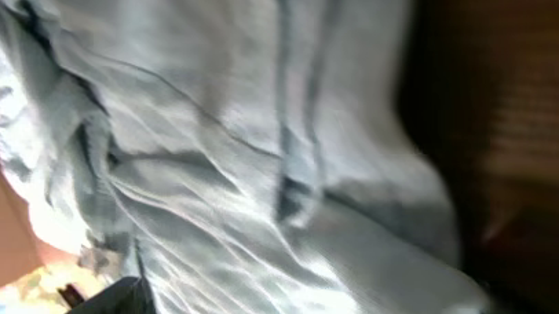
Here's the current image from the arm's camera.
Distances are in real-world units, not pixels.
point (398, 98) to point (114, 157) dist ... 0.183 m.
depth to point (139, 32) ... 0.151 m.
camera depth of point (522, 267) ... 0.087 m.
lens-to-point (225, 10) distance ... 0.120 m.
